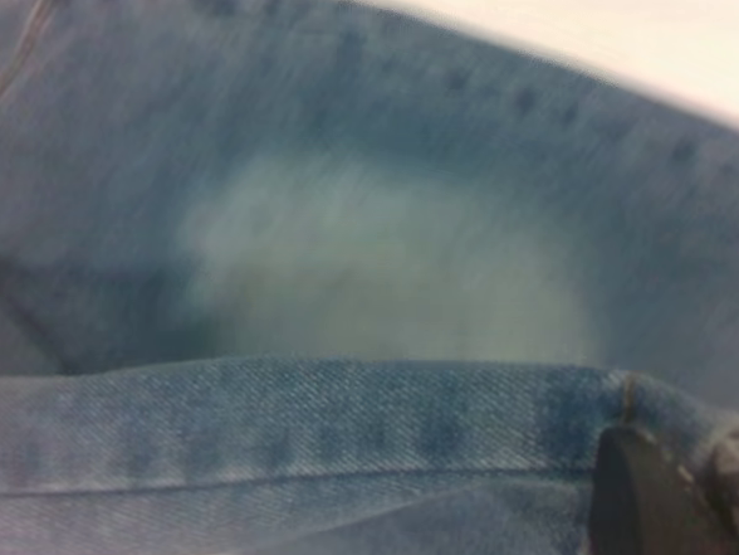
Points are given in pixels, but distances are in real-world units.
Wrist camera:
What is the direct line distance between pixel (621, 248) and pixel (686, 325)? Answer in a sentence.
I'd say 1.5 inches.
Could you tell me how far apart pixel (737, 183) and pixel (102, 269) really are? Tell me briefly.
Approximately 11.0 inches.
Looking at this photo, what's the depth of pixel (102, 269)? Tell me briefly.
About 14.2 inches from the camera.
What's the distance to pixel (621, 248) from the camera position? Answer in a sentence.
That's 12.3 inches.
